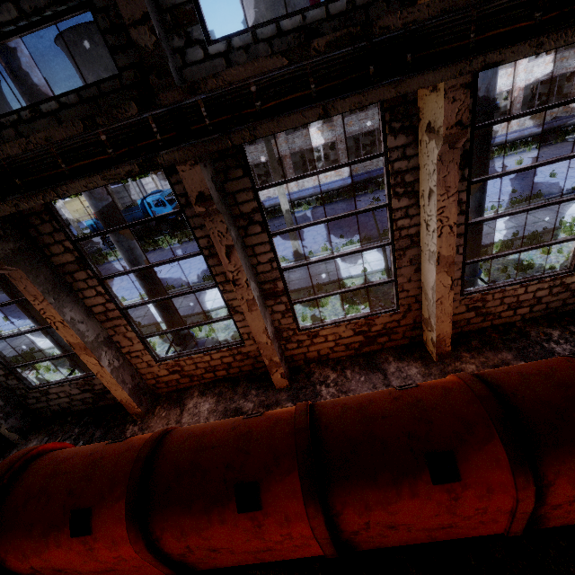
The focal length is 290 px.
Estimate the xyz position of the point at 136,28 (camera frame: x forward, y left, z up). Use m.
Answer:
(4.40, 2.32, 3.97)

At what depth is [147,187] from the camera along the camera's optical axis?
1919 inches

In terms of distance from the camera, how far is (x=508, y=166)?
19.6m

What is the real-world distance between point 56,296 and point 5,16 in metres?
5.18

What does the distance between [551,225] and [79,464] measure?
18.1 m

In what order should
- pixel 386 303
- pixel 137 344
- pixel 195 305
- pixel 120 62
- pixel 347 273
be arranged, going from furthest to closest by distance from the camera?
pixel 195 305 > pixel 347 273 > pixel 386 303 > pixel 137 344 > pixel 120 62

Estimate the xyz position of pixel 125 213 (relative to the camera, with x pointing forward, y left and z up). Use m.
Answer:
(27.11, 15.29, 6.99)

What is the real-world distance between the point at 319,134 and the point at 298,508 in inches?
958

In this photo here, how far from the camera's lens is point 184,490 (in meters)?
4.76

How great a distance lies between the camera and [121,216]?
7.71 meters

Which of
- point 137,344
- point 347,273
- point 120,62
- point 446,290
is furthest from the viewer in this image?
point 347,273

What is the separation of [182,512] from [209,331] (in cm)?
817

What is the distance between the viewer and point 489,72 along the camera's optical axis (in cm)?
600

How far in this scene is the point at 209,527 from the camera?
462cm

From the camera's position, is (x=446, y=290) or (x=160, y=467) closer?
(x=160, y=467)

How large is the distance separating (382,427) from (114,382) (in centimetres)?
726

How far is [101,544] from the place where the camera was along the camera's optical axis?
4.85 m

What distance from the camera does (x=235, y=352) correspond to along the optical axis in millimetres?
8664

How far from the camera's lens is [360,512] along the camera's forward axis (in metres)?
4.36

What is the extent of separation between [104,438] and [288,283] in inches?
365

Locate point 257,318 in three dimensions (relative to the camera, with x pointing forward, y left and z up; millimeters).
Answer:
(7004, 733, -755)

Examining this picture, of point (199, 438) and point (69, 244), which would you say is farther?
point (69, 244)

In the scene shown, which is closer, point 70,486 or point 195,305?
point 70,486
